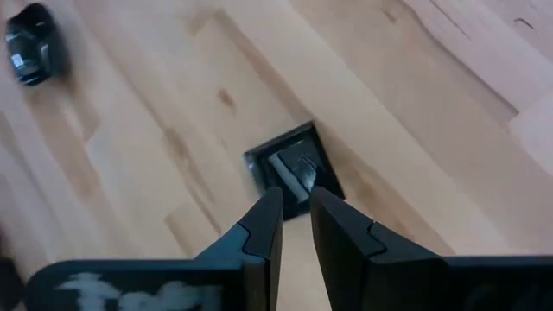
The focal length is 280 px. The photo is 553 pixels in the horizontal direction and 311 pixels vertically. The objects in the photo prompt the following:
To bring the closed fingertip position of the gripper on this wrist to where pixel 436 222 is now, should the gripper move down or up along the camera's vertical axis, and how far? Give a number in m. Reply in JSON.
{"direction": "down", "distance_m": 0.029}

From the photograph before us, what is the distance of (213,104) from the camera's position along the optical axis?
25.5 centimetres

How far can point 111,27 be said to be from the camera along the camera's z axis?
0.984 feet

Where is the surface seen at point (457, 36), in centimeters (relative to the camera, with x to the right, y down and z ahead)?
(12.2, -7.9, 18.8)

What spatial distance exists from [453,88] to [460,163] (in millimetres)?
51

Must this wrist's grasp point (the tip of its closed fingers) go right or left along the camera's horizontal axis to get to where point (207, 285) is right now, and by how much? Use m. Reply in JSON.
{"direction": "left", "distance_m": 0.019}

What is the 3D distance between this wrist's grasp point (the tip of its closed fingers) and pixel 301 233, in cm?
12.7

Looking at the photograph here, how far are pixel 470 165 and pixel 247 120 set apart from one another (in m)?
0.168

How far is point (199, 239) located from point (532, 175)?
10.10 inches

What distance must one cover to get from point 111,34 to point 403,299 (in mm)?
355

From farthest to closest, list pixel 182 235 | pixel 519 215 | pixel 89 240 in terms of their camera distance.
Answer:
1. pixel 89 240
2. pixel 182 235
3. pixel 519 215

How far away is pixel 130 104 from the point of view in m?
0.291

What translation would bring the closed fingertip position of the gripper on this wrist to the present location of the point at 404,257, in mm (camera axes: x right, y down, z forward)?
(17, 4, -49)

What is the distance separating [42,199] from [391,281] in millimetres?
424

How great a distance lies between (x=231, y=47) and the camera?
24.9cm

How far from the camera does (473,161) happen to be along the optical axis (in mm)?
185

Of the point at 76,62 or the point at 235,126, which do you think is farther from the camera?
the point at 76,62

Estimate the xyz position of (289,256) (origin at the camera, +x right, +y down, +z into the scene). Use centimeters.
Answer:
(1.1, 8.4, 23.1)

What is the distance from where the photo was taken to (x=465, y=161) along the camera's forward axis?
0.613 feet

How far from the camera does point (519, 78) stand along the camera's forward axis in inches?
6.94

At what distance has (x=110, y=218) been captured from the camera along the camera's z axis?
11.89 inches

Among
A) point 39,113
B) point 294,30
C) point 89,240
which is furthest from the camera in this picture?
point 39,113

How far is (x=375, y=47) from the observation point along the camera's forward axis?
0.206 m

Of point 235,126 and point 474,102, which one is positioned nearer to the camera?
point 474,102

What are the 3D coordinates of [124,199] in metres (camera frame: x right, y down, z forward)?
(-0.159, 0.049, 0.294)

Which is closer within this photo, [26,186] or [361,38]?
[361,38]

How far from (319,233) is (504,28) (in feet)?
0.621
